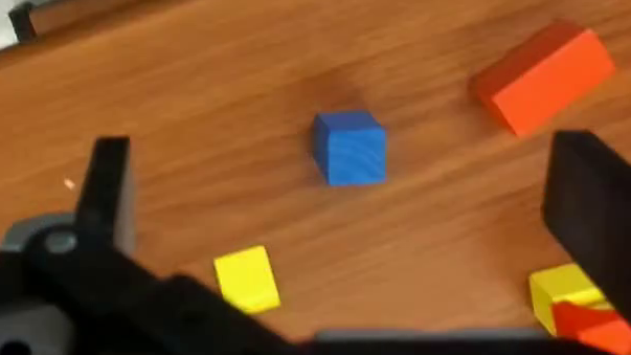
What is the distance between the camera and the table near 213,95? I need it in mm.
417 millimeters
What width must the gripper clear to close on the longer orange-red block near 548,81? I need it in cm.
4.1 centimeters
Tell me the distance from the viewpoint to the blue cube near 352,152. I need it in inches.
15.8 inches
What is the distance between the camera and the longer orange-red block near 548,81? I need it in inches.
15.8 inches
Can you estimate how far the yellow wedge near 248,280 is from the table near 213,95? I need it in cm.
10.9 centimeters
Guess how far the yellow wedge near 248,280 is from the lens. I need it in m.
0.436 meters
